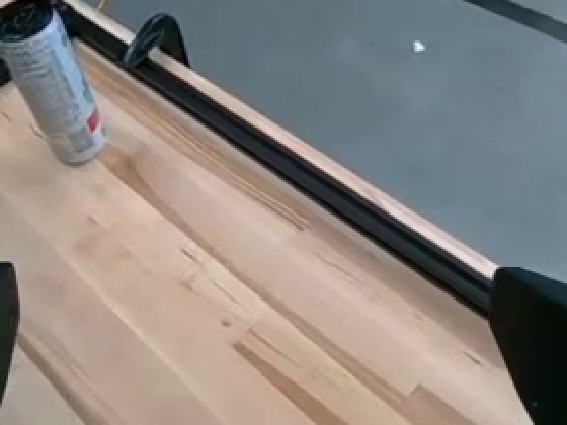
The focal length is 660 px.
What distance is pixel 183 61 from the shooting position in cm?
71.0

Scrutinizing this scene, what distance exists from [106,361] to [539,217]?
1303 millimetres

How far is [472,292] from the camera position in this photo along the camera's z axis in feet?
1.648

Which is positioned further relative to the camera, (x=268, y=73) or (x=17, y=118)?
(x=268, y=73)

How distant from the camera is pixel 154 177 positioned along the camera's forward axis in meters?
0.599

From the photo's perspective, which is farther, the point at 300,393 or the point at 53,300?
the point at 53,300

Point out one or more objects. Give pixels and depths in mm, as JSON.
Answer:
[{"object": "black rail", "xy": [244, 138], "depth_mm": 608}]

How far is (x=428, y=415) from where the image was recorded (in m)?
0.463

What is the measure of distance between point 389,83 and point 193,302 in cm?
145.6

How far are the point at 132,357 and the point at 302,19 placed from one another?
5.678ft

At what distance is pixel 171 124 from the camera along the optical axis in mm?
637

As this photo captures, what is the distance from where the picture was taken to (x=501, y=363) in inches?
18.94

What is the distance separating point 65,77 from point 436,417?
1.273ft

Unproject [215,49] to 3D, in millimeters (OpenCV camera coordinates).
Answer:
(-214, -508, 2007)

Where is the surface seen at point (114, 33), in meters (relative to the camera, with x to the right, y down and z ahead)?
(-0.189, -0.200, 0.704)

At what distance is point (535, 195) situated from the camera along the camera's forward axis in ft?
5.297

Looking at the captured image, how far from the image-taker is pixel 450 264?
0.516 m

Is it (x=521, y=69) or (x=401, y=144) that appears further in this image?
(x=521, y=69)
